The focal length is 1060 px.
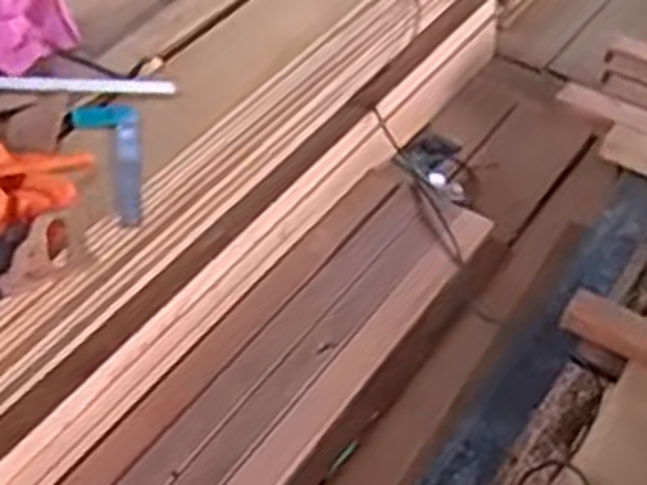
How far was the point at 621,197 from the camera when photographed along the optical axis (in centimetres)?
226.0

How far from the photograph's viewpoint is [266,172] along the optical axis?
2058mm

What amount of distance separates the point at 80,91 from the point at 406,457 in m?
0.864

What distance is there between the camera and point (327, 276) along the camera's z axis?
6.738 ft

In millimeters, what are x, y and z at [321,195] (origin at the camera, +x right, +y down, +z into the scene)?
(-3, -94, 2150)

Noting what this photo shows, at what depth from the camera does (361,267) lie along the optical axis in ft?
6.836

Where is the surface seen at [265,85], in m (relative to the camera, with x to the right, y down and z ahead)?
(-0.108, -0.289, 1.998)

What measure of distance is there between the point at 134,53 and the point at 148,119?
0.173 meters

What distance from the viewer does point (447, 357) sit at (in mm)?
1975

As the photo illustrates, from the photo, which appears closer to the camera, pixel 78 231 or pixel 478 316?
pixel 78 231

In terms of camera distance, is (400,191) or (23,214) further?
(400,191)

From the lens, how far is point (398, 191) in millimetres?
2239

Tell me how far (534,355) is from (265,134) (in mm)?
654

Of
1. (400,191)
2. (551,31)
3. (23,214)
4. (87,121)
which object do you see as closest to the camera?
(23,214)

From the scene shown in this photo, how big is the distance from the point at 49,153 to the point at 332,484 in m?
0.716

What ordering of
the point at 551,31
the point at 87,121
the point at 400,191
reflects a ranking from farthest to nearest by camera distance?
the point at 551,31
the point at 400,191
the point at 87,121

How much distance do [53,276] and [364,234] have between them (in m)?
0.732

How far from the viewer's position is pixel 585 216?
7.399 feet

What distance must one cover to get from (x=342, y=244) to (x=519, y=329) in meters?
0.394

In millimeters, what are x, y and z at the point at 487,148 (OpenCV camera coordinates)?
(379, -215, 2456)

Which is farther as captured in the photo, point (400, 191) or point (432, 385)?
point (400, 191)

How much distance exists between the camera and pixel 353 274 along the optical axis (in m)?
2.066

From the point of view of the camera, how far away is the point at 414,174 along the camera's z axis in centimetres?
231.3
